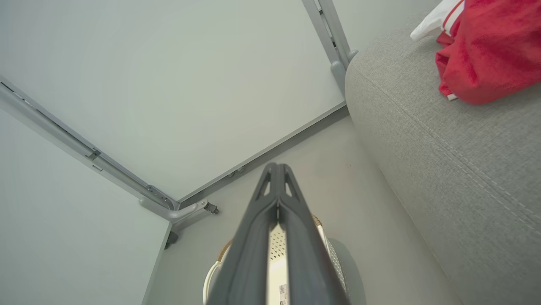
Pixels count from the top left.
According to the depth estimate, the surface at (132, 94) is 28.8 inches from the camera.
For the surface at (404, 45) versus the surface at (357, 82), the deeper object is the surface at (357, 82).
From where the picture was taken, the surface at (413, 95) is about 10.6 inches away.
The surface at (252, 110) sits 31.7 inches from the camera.
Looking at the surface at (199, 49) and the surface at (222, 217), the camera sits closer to the surface at (199, 49).
